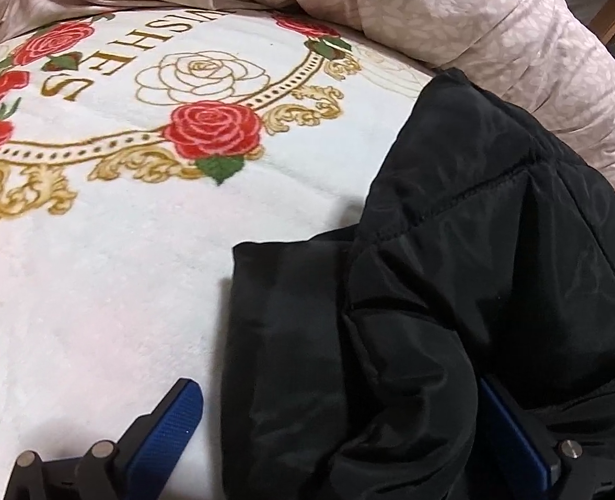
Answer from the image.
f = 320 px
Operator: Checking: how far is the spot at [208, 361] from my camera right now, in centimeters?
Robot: Roughly 11 centimeters.
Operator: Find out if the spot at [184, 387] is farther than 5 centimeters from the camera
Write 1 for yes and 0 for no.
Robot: 1
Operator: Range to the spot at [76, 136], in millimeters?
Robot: 150 millimeters or so.
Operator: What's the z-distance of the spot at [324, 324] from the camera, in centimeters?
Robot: It's 10 centimeters away.
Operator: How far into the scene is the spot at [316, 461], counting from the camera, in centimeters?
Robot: Close to 8 centimeters.
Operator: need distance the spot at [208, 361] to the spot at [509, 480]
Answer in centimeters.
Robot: They're about 11 centimeters apart.
